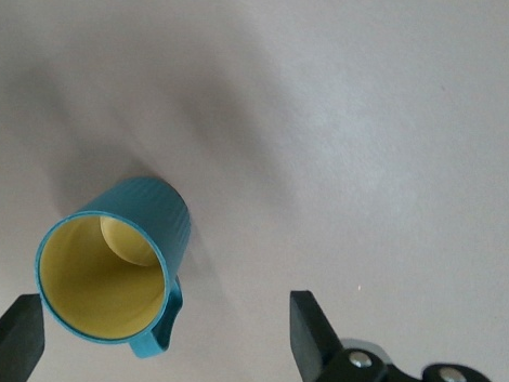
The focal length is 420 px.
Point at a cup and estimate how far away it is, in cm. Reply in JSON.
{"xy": [108, 261], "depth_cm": 31.6}
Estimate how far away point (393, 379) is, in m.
0.10
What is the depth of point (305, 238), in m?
0.31
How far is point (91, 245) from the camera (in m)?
0.31
